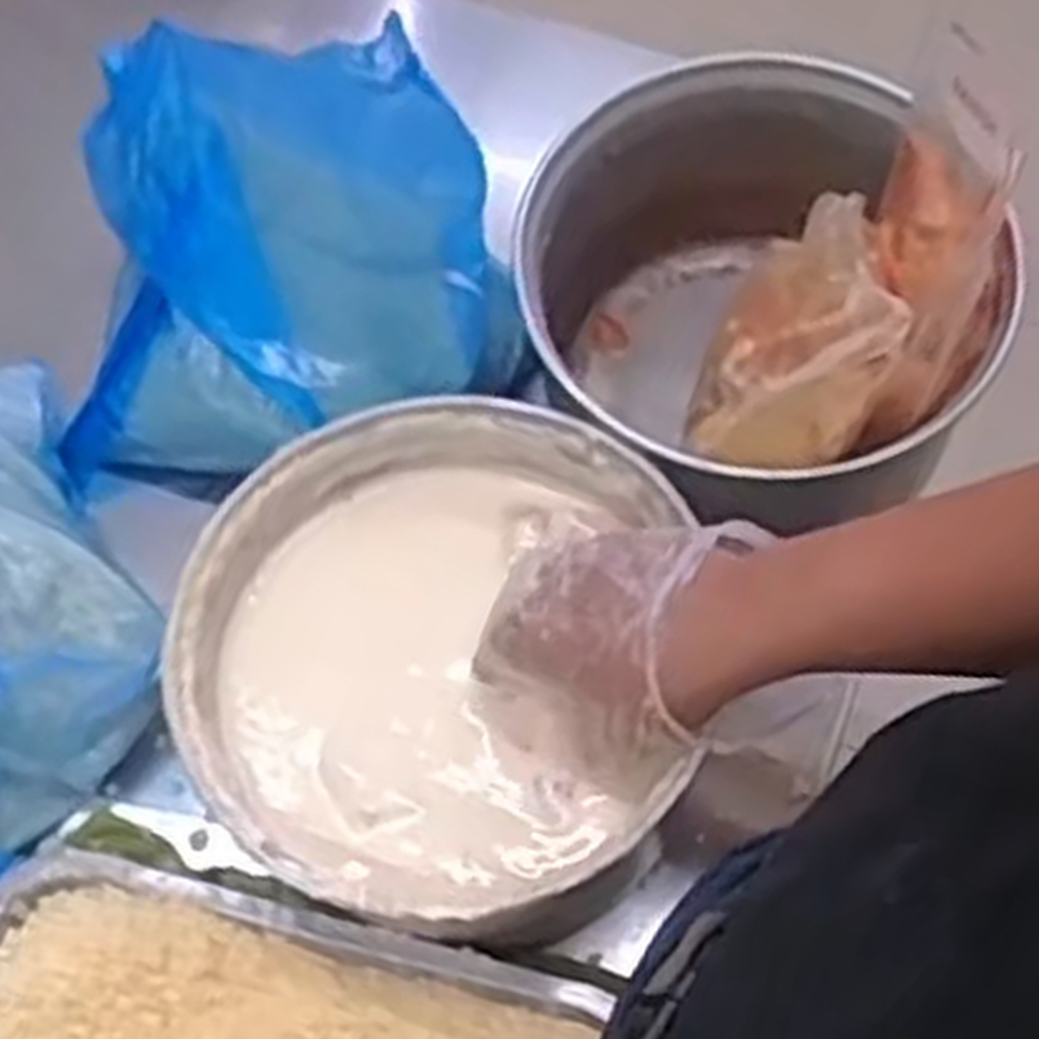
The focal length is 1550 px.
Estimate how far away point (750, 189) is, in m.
0.708
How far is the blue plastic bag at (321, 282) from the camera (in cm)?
72.6
